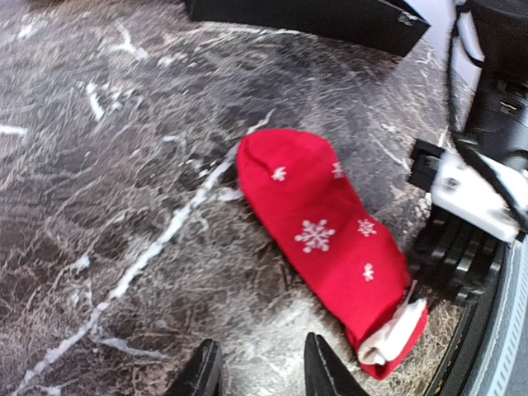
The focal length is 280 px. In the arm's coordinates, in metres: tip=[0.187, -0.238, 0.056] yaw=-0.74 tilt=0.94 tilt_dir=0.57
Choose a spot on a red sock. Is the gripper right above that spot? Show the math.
Red sock: at (322, 223)
Spot straight below the gripper: (228, 343)
Gap right in the image ≈ 0.056 m
Gap up in the image ≈ 0.071 m
Image right, in the arm's axes = (cos(yaw), sin(yaw)) = (cos(-0.74), sin(-0.74)) = (0.738, -0.674)
Image up, in the arm's axes = (-sin(yaw), cos(yaw)) = (0.674, 0.738)
Move = gap right * image right + gap up * image up = 0.056 * (0.738, -0.674) + 0.071 * (0.674, 0.738) = (0.089, 0.015) m
New position = tip + move = (0.187, -0.238) + (0.089, 0.015) = (0.276, -0.223) m
Length of the move = sqrt(0.089^2 + 0.015^2) = 0.090 m
Lined up (within 0.02 m)? 0.090 >= 0.02, so no
